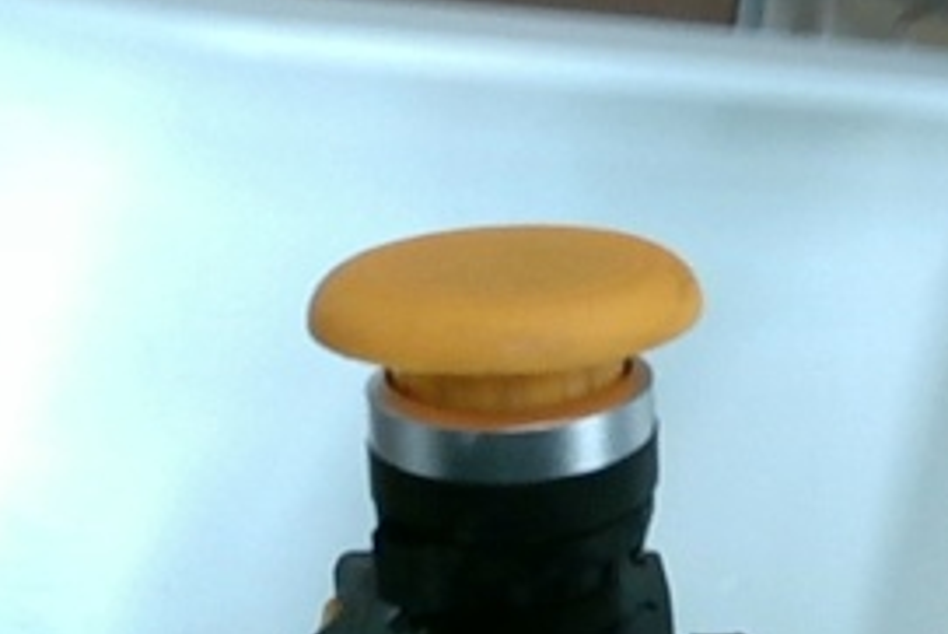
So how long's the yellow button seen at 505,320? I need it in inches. 1.6
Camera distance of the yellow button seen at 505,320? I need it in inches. 5.3
